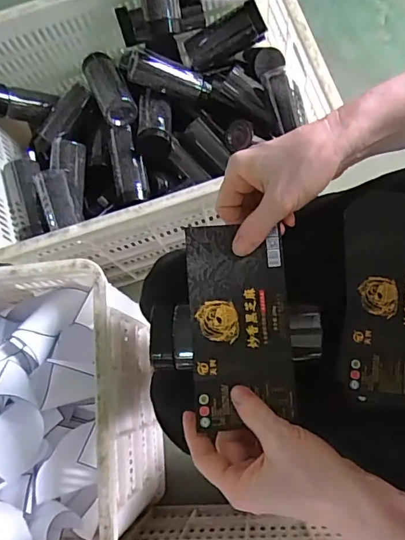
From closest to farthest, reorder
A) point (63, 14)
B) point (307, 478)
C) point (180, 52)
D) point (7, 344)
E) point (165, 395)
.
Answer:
point (307, 478)
point (165, 395)
point (7, 344)
point (63, 14)
point (180, 52)

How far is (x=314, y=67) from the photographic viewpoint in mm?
738

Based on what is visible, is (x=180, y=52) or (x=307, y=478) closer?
(x=307, y=478)

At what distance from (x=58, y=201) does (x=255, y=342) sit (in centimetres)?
56.4

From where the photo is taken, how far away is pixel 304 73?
785 millimetres

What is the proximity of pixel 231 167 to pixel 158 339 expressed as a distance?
0.171 metres

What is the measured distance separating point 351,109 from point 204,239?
0.161m

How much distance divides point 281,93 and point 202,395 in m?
0.637

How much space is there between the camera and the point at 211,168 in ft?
3.037

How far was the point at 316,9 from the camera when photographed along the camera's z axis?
1112 millimetres

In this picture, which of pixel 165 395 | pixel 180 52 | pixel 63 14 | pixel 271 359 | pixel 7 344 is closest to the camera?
pixel 271 359

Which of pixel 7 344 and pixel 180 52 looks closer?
pixel 7 344

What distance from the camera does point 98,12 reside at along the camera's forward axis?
83.6cm

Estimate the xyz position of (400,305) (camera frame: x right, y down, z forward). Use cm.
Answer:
(18.5, 3.3, 41.3)

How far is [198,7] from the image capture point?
82.6cm

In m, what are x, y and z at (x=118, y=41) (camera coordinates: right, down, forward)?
(-0.160, -0.443, 0.930)

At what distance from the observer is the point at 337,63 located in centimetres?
110.1

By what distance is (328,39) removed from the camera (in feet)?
3.630

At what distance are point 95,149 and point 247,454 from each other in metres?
0.857

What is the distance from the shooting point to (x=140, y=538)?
757mm

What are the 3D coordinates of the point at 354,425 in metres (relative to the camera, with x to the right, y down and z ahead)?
(0.139, 0.141, 0.402)

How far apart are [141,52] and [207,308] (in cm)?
63.4

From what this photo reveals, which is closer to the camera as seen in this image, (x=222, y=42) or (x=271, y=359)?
(x=271, y=359)
